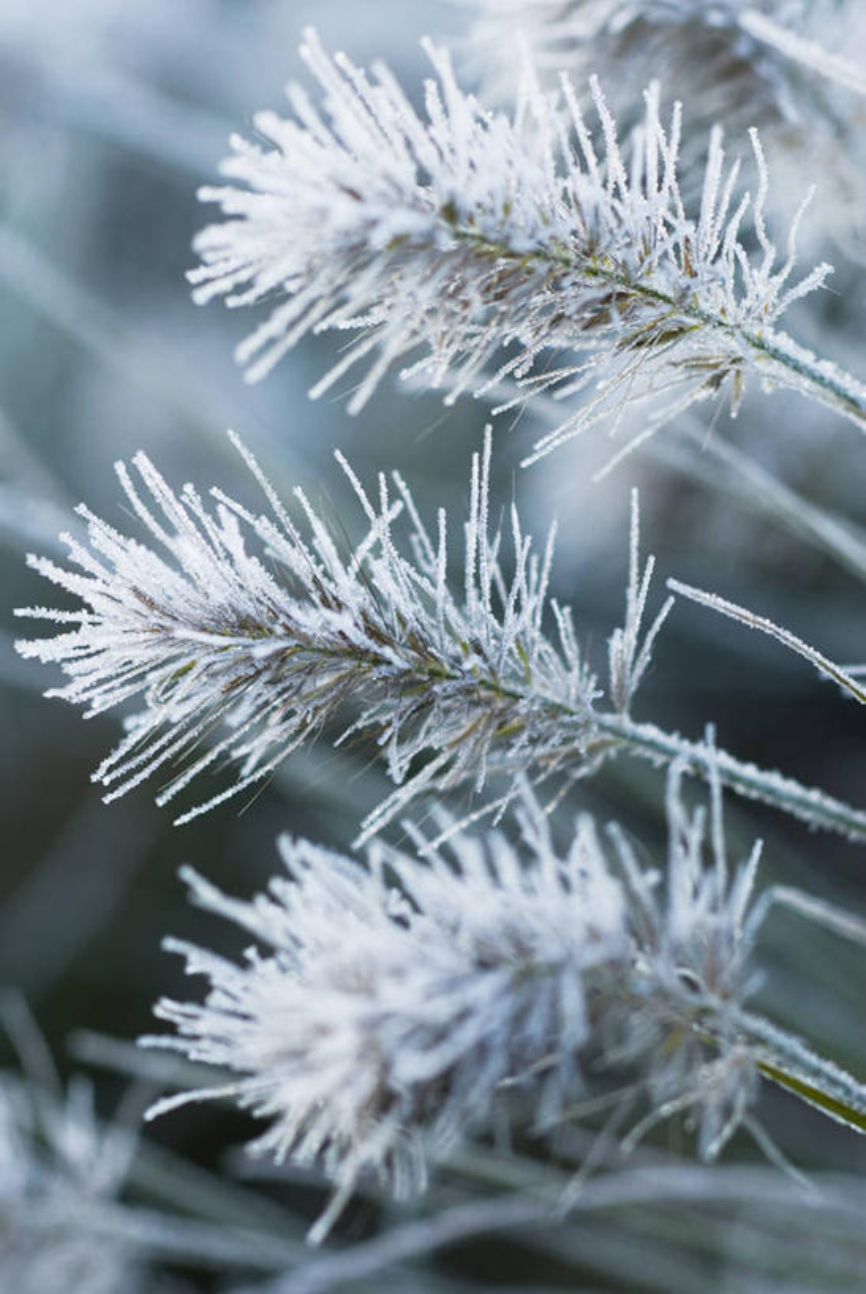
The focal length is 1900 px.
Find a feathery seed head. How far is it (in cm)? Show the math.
Position in the image: (500, 248)
Opposite edges: (206, 191), (822, 282)
Apparent span = sqrt((822 - 206)^2 + (282 - 191)^2) = 623 px
True span: about 7.5 cm
Distance = focal length * true span / apparent span = 1900 * 7.5 / 623 = 22.9 cm
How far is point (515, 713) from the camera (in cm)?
24.3
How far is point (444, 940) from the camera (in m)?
0.218
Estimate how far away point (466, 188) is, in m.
0.220
